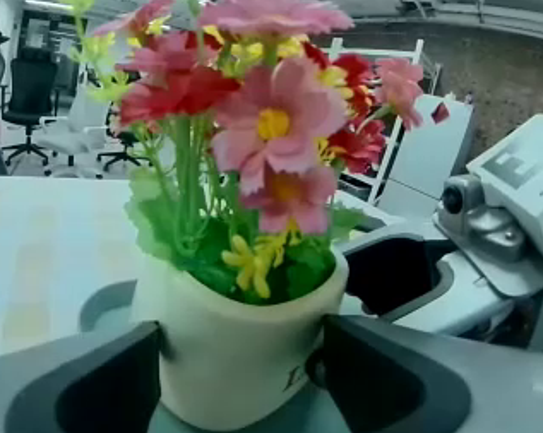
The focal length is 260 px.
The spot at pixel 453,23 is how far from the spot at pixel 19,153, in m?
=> Looks like 4.784 m.
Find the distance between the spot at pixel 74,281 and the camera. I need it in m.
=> About 0.162 m.
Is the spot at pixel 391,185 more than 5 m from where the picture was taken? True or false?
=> false
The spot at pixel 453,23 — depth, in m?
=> 2.076 m.
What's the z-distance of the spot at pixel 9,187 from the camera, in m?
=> The camera is 0.234 m from the spot at pixel 9,187.
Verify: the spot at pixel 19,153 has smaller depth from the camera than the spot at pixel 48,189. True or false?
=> false
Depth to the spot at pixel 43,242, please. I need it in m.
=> The spot at pixel 43,242 sits about 0.182 m away.
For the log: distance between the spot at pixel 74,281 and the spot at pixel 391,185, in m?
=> About 2.645 m apart.
